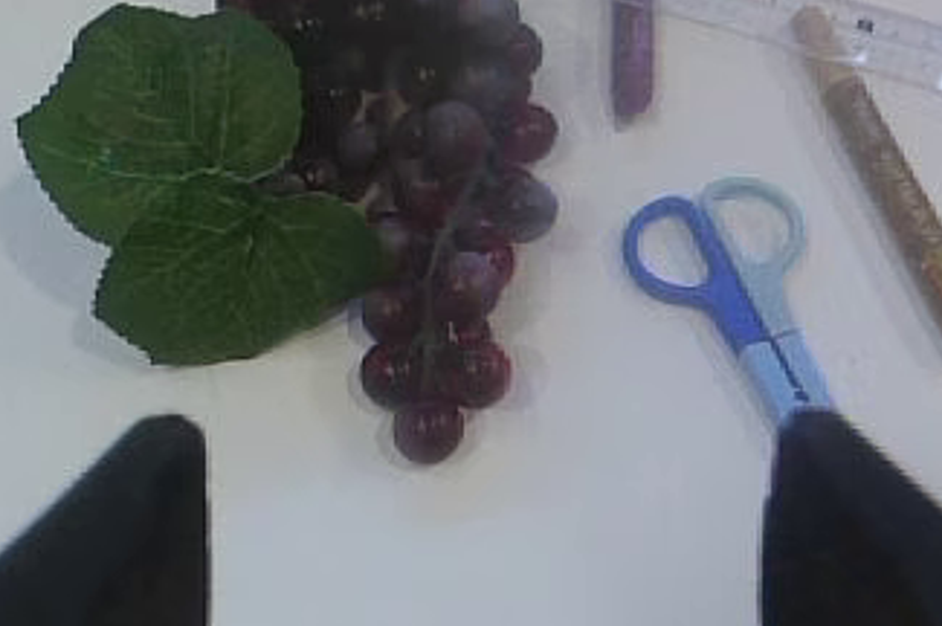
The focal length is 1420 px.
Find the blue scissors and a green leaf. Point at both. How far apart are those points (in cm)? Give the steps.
Blue scissors: pixel (743, 291), depth ≈ 40.1 cm
Green leaf: pixel (221, 268), depth ≈ 37.0 cm
Gap across the image ≈ 14.2 cm
Depth gap = 40.1 − 37.0 = 3.1 cm
Distance = √(gap across the image² + depth gap²) = √(14.2² + 3.1²) = 14.5 cm
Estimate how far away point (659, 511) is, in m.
0.37
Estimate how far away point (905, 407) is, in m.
0.39
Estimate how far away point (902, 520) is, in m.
0.10
